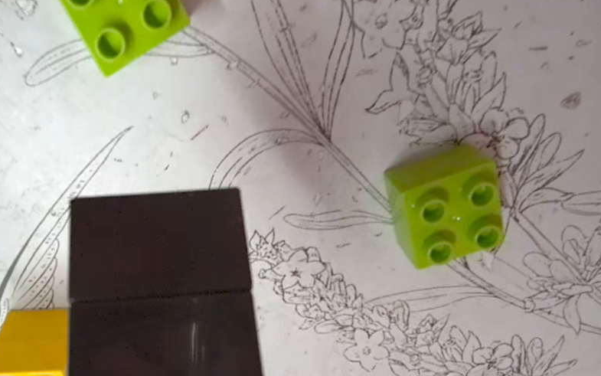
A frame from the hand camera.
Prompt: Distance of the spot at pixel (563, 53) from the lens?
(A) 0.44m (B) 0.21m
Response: (B)

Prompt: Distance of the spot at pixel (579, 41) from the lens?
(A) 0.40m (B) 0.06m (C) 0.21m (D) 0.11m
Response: (C)

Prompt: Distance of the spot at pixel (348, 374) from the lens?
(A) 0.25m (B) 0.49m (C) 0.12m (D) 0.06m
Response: (A)

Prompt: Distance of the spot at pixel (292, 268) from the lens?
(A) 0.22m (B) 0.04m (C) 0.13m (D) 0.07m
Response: (A)

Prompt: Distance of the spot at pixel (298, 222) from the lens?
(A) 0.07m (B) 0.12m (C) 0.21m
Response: (C)

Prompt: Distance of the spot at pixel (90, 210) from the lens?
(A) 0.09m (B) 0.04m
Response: (A)

